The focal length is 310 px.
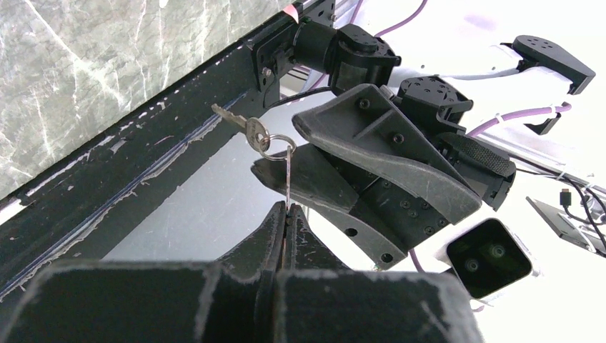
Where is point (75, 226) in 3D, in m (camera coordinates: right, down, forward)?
(-0.213, 0.050, 0.286)

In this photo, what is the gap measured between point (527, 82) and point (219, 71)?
38.0 cm

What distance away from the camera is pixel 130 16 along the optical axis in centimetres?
24.4

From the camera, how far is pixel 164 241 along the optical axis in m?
0.409

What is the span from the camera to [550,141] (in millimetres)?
637

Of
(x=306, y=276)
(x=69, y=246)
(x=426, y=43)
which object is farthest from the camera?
(x=426, y=43)

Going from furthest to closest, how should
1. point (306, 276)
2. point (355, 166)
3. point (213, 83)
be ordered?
1. point (213, 83)
2. point (355, 166)
3. point (306, 276)

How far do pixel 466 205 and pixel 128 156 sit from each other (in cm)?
29.6

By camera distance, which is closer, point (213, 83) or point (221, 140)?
point (213, 83)

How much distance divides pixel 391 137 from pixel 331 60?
0.280 m

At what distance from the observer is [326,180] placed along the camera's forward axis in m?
0.186

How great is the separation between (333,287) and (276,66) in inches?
17.03

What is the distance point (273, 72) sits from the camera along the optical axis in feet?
1.422

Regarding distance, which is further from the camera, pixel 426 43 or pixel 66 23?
pixel 426 43

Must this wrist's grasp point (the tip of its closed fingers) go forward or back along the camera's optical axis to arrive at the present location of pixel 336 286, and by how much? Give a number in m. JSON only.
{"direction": "back", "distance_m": 0.116}

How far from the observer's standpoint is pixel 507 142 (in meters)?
0.679

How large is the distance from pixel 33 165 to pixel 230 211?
12.45 inches

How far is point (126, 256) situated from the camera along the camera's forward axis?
1.181ft

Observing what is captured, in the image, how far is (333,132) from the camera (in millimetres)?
153

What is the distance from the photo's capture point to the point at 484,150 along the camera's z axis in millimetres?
266

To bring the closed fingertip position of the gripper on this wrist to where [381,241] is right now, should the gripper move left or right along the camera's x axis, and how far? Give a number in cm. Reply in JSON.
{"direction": "right", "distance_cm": 5.7}

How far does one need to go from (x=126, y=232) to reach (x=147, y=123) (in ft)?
0.416

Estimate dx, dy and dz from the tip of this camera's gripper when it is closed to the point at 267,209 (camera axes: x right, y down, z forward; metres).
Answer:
(-0.069, 0.060, 0.523)

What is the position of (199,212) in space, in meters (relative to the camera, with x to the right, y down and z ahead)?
(-0.150, 0.057, 0.450)

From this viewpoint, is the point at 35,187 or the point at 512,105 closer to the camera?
the point at 35,187

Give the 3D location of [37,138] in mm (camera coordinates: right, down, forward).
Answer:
(-198, -26, 228)

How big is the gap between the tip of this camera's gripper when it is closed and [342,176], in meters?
0.065
